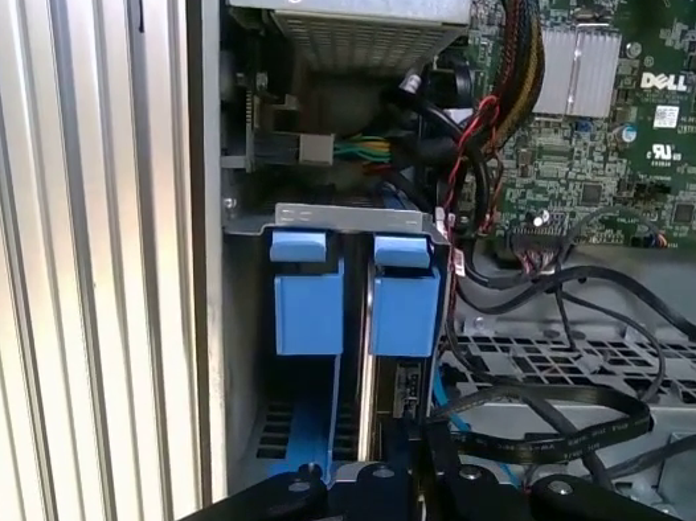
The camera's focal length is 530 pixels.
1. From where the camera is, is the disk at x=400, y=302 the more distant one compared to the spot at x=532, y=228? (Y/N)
N.
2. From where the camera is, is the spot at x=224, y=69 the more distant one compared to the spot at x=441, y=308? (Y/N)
N.
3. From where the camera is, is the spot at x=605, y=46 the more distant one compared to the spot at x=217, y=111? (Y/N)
Y.
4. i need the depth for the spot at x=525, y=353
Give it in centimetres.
28.6
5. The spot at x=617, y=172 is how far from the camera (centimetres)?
29.2
